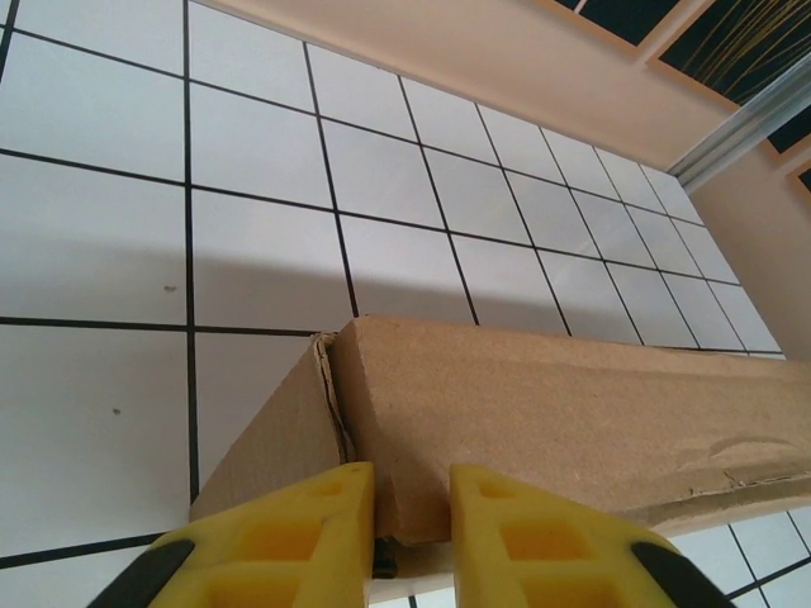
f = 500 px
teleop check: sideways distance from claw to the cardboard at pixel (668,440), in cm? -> 7.4 right
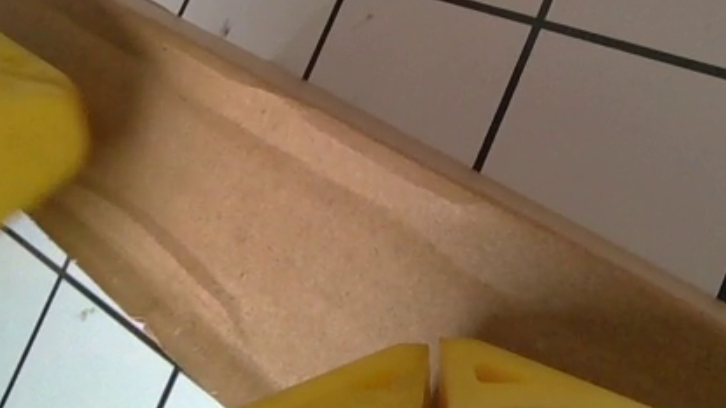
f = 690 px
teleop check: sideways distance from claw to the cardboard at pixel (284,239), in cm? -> 2.5 left
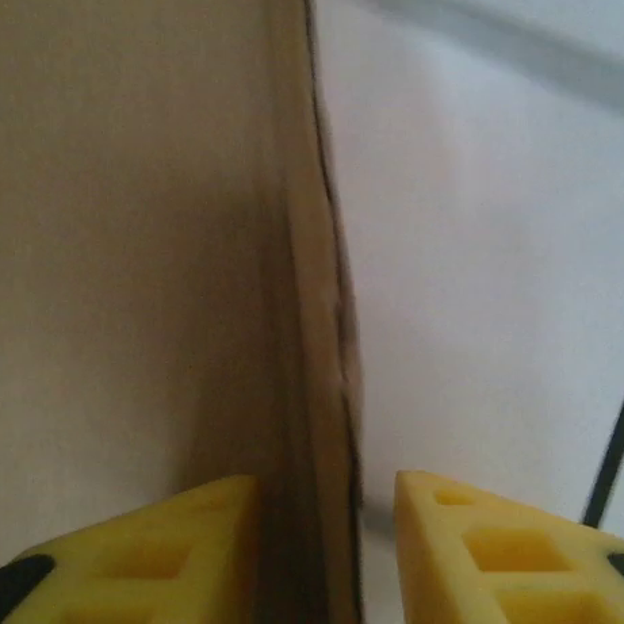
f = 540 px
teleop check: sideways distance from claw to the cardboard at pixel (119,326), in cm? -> 3.9 left
